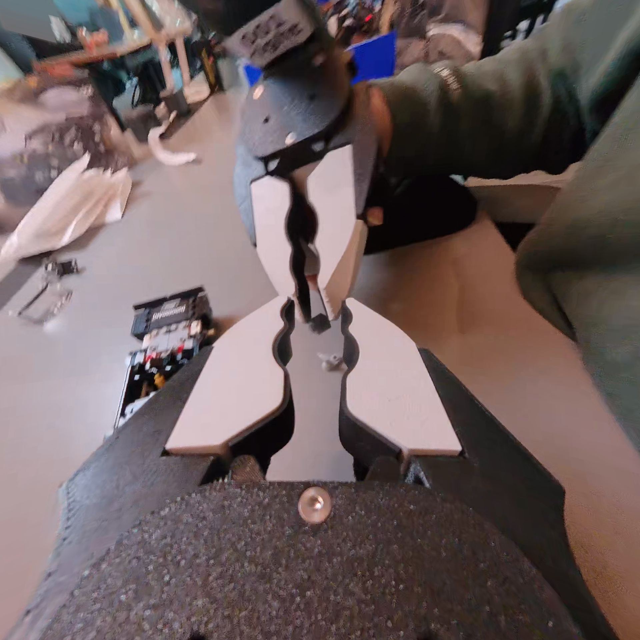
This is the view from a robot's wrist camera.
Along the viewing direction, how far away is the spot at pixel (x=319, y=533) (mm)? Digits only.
45
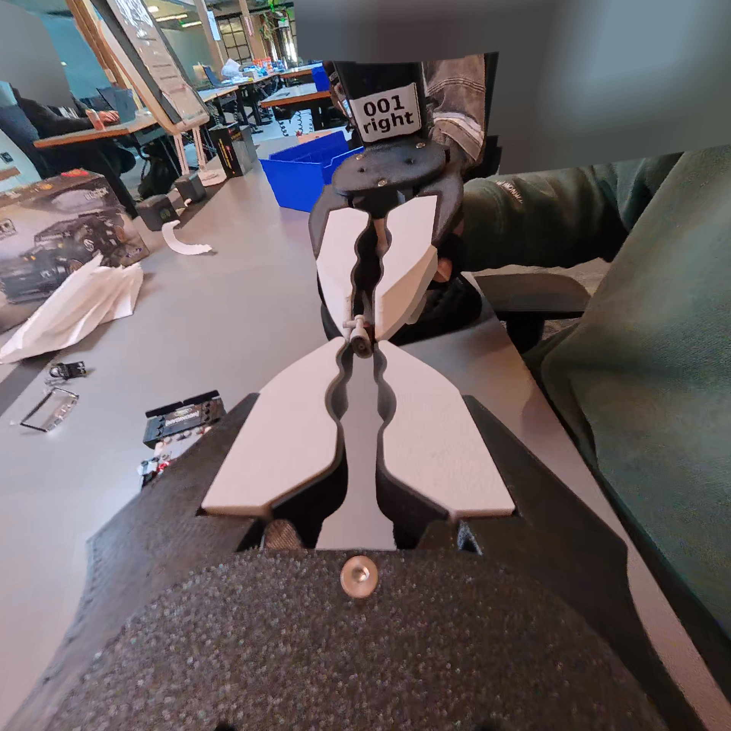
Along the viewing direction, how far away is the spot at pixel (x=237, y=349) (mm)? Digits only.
370
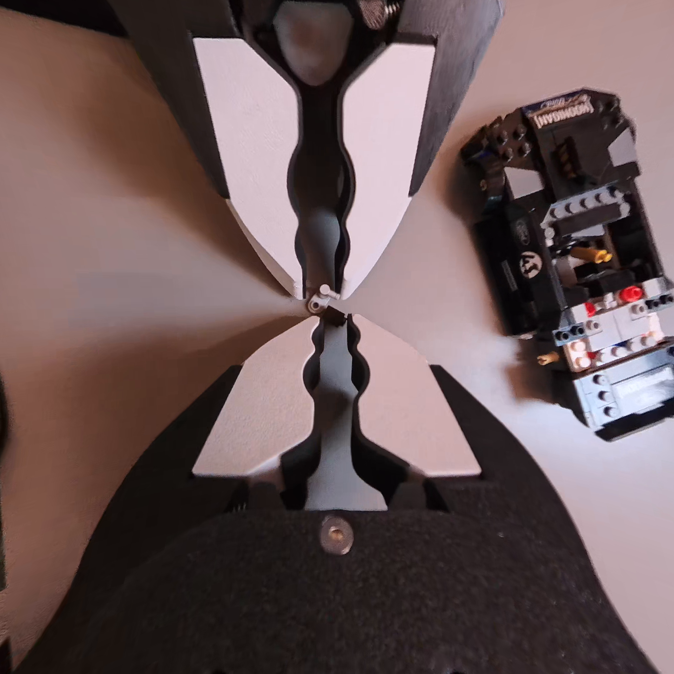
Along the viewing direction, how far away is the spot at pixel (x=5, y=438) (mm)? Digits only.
141
